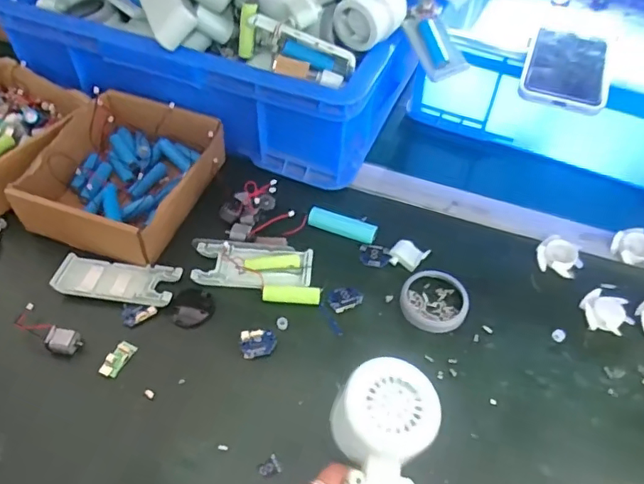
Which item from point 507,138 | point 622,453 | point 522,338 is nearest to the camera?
point 622,453

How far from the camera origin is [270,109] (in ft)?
1.762

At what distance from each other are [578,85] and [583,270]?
0.166 m

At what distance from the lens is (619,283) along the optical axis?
50.2 centimetres

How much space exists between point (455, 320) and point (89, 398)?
0.302 m

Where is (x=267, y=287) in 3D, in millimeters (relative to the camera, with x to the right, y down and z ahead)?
(-47, 39, 480)

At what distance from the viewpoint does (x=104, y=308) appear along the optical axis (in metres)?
0.479

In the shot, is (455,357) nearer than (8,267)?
Yes

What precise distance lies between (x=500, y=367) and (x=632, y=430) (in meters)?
0.105

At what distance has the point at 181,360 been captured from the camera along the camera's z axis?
17.55 inches

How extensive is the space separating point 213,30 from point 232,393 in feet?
1.099

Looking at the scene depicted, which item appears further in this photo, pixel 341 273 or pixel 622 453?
pixel 341 273

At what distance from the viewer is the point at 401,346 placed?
1.508ft

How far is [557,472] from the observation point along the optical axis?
0.398 meters

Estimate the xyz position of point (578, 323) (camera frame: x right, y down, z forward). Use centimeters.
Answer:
(22.1, 7.0, 47.6)

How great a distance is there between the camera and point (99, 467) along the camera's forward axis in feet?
1.283

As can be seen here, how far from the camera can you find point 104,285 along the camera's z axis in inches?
19.13

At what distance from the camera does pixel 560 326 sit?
1.558ft

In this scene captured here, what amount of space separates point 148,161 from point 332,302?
24.8 cm

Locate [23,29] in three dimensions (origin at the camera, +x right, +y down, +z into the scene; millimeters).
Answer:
(-311, -220, 574)

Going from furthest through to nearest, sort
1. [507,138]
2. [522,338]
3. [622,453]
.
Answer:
[507,138] > [522,338] > [622,453]

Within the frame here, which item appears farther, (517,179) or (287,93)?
(517,179)

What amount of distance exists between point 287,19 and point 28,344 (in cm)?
35.0
